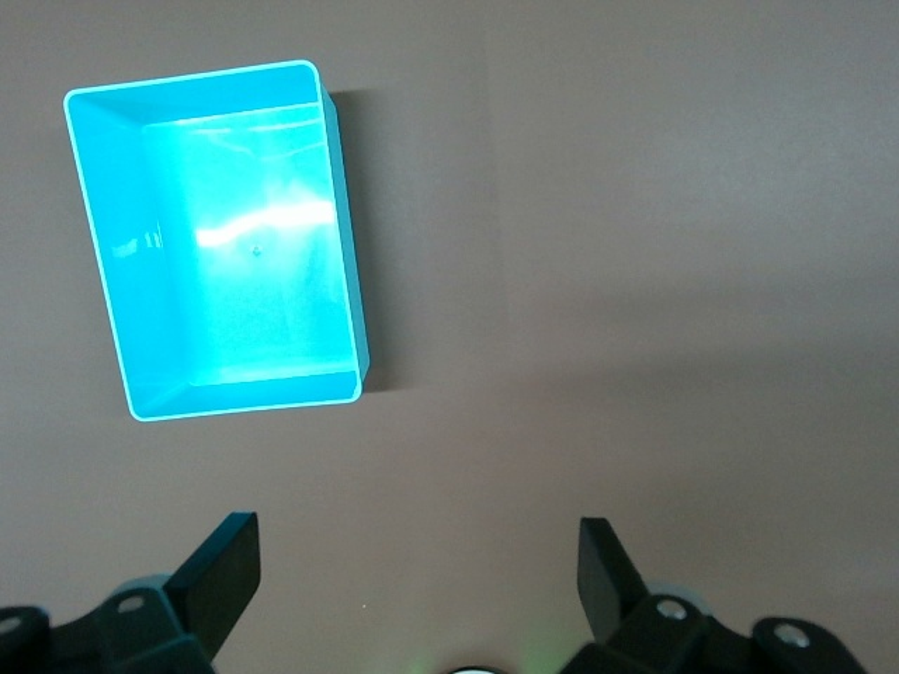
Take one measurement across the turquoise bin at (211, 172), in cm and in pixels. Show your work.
Real size ≈ 32.6 cm
Opposite edges: (195, 74), (240, 410)
Size in pixels = √((240 - 195)² + (410 - 74)²) = 339 px
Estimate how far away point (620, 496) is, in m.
0.656
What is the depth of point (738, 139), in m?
0.582
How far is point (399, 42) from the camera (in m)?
0.574
